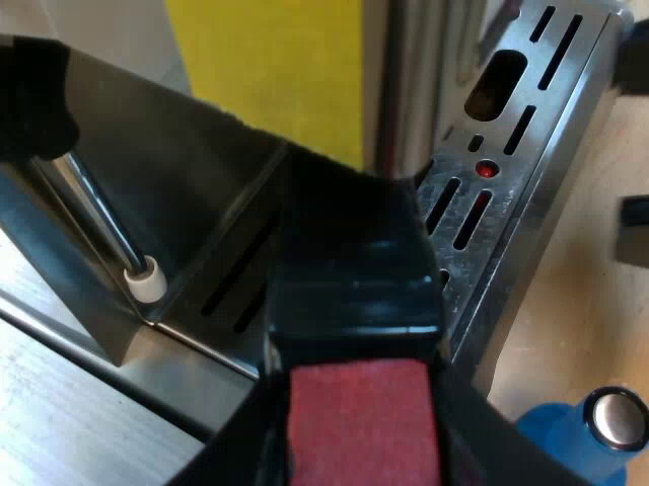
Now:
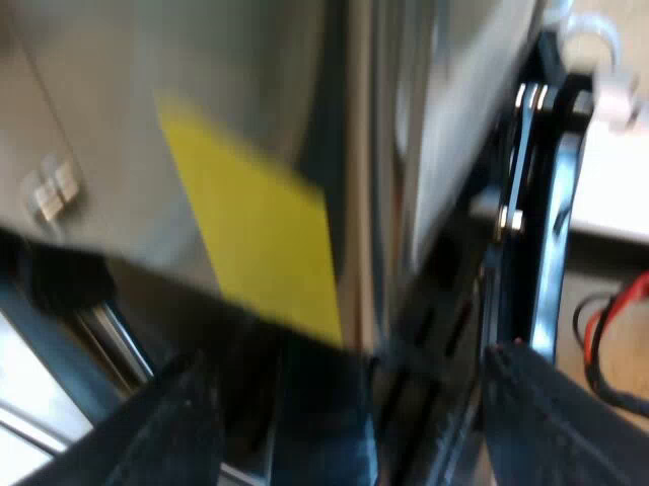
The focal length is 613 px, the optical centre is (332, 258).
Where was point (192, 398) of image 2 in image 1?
on the gripper
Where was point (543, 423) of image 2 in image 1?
on the gripper
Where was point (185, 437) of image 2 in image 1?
on the gripper
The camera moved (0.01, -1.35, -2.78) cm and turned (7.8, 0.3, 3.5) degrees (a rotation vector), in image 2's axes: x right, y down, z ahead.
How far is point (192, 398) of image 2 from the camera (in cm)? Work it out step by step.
Same point in image 1: it moves with the camera, so can't triangulate
Depth by eye ≈ 10.6 cm
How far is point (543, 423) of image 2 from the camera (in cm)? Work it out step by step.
Same point in image 1: it moves with the camera, so can't triangulate
Depth by eye ≈ 9.2 cm
